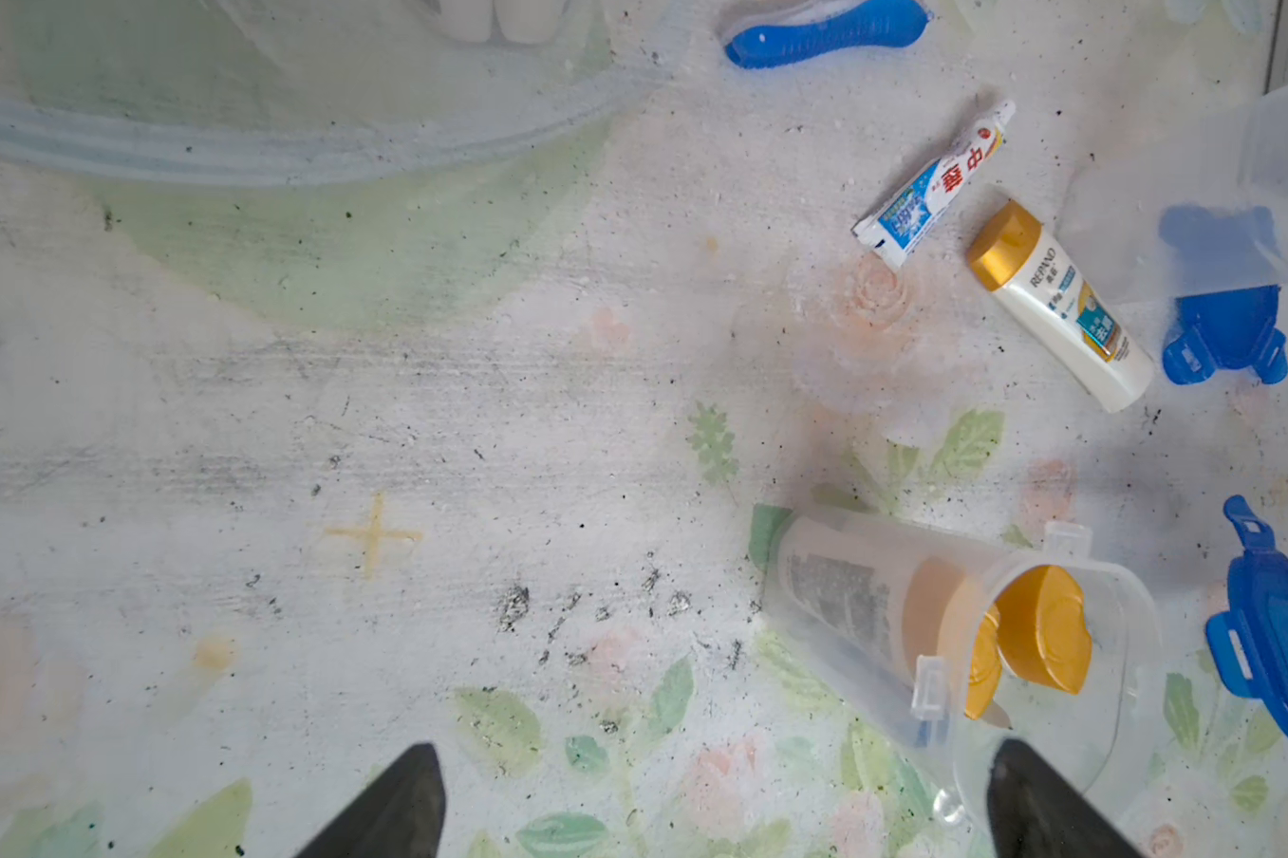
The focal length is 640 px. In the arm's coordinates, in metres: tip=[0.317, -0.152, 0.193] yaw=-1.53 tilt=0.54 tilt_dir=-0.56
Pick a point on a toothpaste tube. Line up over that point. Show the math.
Toothpaste tube: at (905, 215)
Spot straight below the gripper: (584, 536)
Gap right in the image ≈ 0.156 m
Gap up in the image ≈ 0.138 m
Image right, in the arm's axes = (cos(yaw), sin(yaw)) = (cos(-1.53), sin(-1.53)) = (0.041, -0.999)
Image up, in the arm's axes = (-sin(yaw), cos(yaw)) = (0.999, 0.041)
Move = gap right * image right + gap up * image up = 0.156 * (0.041, -0.999) + 0.138 * (0.999, 0.041) = (0.144, -0.150) m
Target = tip + move = (0.317, -0.152) + (0.144, -0.150) = (0.461, -0.302) m
Length of the move = sqrt(0.144^2 + (-0.150)^2) = 0.208 m
Already lined up (within 0.02 m)? 0.208 >= 0.02, so no
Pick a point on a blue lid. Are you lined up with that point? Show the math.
Blue lid: at (1278, 619)
Spot straight below the gripper: (584, 536)
Gap right in the image ≈ 0.292 m
Gap up in the image ≈ -0.039 m
Image right, in the arm's axes = (cos(yaw), sin(yaw)) = (cos(-1.53), sin(-1.53)) = (0.041, -0.999)
Image up, in the arm's axes = (-sin(yaw), cos(yaw)) = (0.999, 0.041)
Move = gap right * image right + gap up * image up = 0.292 * (0.041, -0.999) + (-0.039) * (0.999, 0.041) = (-0.027, -0.293) m
Target = tip + move = (0.317, -0.152) + (-0.027, -0.293) = (0.290, -0.445) m
Length of the move = sqrt((-0.027)^2 + (-0.293)^2) = 0.294 m
Lined up (within 0.02 m)? 0.294 >= 0.02, so no
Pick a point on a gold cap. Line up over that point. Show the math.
Gold cap: at (1006, 239)
Spot straight below the gripper: (584, 536)
Gap right in the image ≈ 0.206 m
Gap up in the image ≈ 0.128 m
Image right, in the arm's axes = (cos(yaw), sin(yaw)) = (cos(-1.53), sin(-1.53)) = (0.041, -0.999)
Image up, in the arm's axes = (-sin(yaw), cos(yaw)) = (0.999, 0.041)
Move = gap right * image right + gap up * image up = 0.206 * (0.041, -0.999) + 0.128 * (0.999, 0.041) = (0.136, -0.201) m
Target = tip + move = (0.317, -0.152) + (0.136, -0.201) = (0.453, -0.353) m
Length of the move = sqrt(0.136^2 + (-0.201)^2) = 0.243 m
Already lined up (within 0.02 m)? 0.243 >= 0.02, so no
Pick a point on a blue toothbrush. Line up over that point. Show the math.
Blue toothbrush: at (868, 14)
Spot straight below the gripper: (584, 536)
Gap right in the image ≈ 0.132 m
Gap up in the image ≈ 0.221 m
Image right, in the arm's axes = (cos(yaw), sin(yaw)) = (cos(-1.53), sin(-1.53)) = (0.041, -0.999)
Image up, in the arm's axes = (-sin(yaw), cos(yaw)) = (0.999, 0.041)
Move = gap right * image right + gap up * image up = 0.132 * (0.041, -0.999) + 0.221 * (0.999, 0.041) = (0.226, -0.123) m
Target = tip + move = (0.317, -0.152) + (0.226, -0.123) = (0.543, -0.275) m
Length of the move = sqrt(0.226^2 + (-0.123)^2) = 0.257 m
Already lined up (within 0.02 m)? 0.257 >= 0.02, so no
